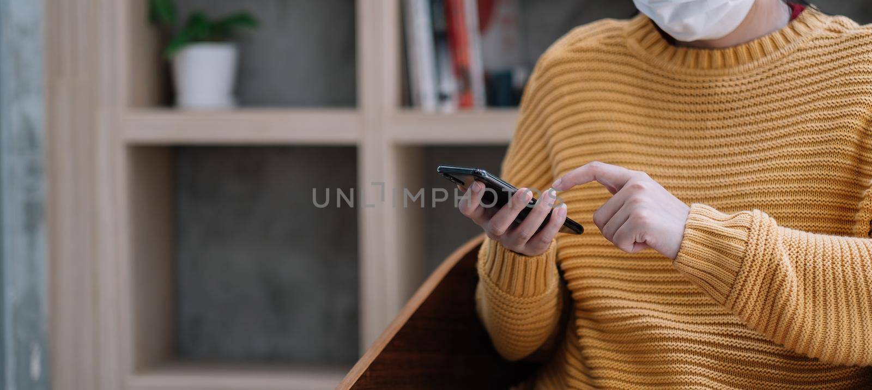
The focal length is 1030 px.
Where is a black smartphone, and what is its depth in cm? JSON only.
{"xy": [499, 193], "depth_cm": 101.7}
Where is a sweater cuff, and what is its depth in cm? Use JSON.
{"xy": [713, 249], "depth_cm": 98.8}
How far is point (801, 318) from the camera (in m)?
0.987
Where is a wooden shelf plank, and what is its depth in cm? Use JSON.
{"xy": [242, 126], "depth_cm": 156.9}
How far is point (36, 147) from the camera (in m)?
1.580
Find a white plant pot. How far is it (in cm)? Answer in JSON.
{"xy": [206, 75], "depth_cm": 165.4}
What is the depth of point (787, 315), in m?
0.986
